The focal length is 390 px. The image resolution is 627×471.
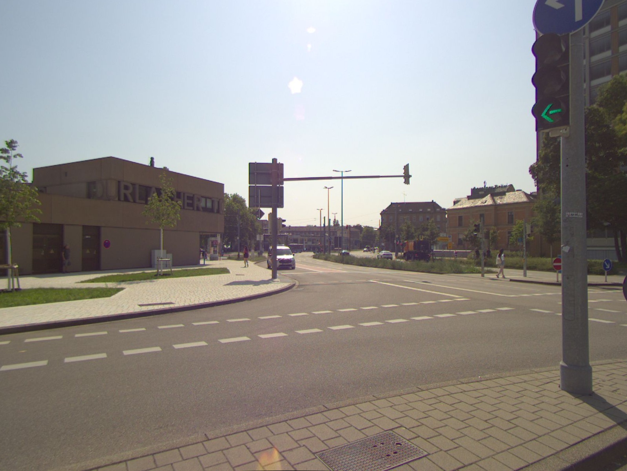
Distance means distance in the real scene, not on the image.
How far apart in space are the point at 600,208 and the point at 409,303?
1308 inches

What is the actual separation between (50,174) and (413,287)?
2818 cm

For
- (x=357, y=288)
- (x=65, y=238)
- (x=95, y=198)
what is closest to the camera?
(x=357, y=288)

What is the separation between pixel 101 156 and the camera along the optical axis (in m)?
26.0

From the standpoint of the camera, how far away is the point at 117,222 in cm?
2625

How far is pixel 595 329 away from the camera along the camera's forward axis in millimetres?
6866

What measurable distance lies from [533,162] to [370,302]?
3902 centimetres

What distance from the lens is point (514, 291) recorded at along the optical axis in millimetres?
12979

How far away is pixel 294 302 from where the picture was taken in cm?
1026

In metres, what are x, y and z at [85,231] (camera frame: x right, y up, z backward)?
(-15.00, 0.27, -24.50)

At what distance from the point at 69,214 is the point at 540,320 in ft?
82.3

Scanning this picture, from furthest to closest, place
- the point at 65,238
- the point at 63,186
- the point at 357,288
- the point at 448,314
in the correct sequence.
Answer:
the point at 63,186, the point at 65,238, the point at 357,288, the point at 448,314

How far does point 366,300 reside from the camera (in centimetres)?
1051

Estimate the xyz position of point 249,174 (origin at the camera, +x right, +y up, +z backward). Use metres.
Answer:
(-3.53, 3.21, -20.89)

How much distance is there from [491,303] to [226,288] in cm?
818

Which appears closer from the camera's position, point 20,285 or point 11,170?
point 11,170

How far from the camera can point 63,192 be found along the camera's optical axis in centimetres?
2275

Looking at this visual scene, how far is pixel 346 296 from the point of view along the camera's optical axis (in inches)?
439

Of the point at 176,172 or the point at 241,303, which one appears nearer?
the point at 241,303

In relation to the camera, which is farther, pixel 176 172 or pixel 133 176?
pixel 176 172

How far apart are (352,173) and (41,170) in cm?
2417

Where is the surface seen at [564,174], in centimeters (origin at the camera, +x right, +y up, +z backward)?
(2378, 552, -3819)

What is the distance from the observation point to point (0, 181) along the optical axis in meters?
13.9
